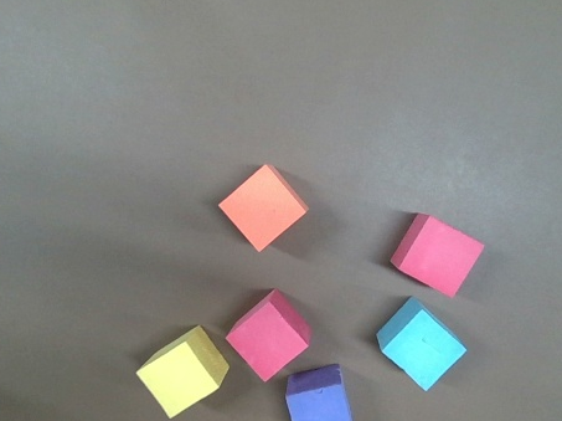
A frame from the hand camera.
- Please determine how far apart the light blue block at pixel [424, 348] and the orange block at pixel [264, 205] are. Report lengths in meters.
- 0.207 m
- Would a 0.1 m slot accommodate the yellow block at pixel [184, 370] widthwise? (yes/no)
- yes
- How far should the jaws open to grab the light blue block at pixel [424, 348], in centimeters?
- 7.4 cm
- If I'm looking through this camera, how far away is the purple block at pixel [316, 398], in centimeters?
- 48.1 cm
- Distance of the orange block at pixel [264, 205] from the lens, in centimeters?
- 44.6 cm
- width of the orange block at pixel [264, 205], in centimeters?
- 6.2 cm
